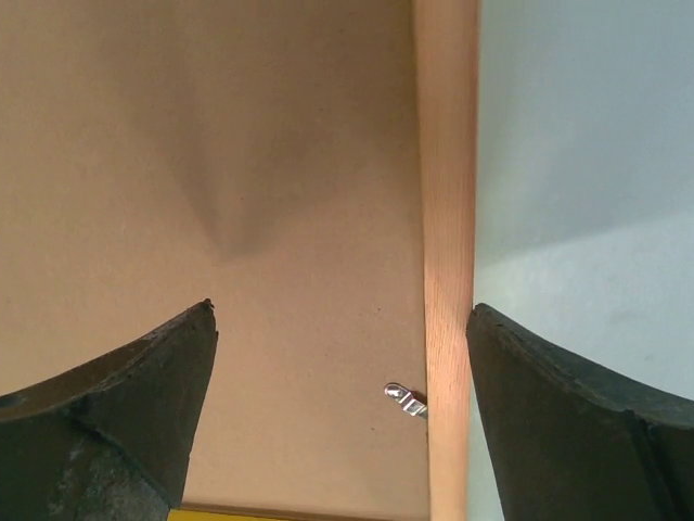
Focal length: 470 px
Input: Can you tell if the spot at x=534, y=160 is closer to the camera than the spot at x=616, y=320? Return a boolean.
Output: True
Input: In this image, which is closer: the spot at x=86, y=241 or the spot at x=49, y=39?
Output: spot at x=49, y=39
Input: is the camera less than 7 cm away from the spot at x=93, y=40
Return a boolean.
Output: False
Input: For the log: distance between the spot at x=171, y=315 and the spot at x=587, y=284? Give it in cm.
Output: 15.9
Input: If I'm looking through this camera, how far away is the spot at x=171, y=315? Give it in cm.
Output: 19.3
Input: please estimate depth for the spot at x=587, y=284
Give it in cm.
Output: 15.9
